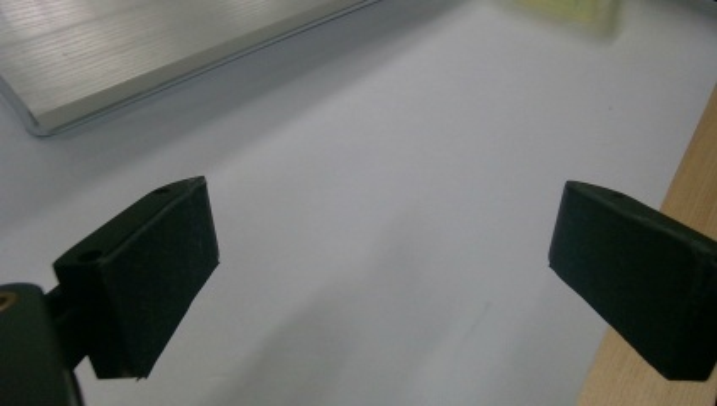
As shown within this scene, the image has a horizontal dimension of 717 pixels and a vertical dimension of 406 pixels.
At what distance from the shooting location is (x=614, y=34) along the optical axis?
0.321 metres

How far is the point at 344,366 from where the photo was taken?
134mm

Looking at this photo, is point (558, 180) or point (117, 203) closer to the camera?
point (117, 203)

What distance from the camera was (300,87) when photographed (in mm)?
229

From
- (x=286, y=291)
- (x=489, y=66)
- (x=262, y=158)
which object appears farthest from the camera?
(x=489, y=66)

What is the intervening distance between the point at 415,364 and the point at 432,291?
0.032 m

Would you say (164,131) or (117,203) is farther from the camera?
(164,131)

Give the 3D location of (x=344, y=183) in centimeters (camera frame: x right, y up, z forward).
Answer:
(-0.6, 1.0, 18.7)

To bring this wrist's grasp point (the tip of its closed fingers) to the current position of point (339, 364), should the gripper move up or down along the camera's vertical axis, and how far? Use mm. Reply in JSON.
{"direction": "down", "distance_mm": 53}

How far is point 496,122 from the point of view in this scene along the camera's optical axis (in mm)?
232

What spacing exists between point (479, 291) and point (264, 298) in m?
0.092

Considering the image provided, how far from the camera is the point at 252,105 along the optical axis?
21.3cm

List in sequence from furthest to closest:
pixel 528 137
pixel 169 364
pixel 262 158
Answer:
1. pixel 528 137
2. pixel 262 158
3. pixel 169 364

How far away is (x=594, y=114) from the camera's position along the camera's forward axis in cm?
25.0

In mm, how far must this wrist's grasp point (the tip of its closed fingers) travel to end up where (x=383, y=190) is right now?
77

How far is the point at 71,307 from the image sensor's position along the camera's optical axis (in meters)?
0.062

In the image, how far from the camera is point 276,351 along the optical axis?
0.441ft

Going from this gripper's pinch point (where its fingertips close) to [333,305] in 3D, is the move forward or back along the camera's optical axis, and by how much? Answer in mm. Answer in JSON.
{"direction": "forward", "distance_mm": 36}

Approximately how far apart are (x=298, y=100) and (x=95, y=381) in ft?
0.548

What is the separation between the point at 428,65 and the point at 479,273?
0.161m

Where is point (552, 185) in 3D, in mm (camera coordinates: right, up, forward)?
(110, 10, 206)

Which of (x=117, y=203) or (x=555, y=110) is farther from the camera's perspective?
(x=555, y=110)

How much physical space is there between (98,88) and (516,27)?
30.8 centimetres

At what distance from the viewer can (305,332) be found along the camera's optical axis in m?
0.140

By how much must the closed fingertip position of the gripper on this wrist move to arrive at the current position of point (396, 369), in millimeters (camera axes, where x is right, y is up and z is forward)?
(4, -56, 23)

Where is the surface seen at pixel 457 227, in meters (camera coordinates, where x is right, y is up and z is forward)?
(0.049, -0.012, 0.180)
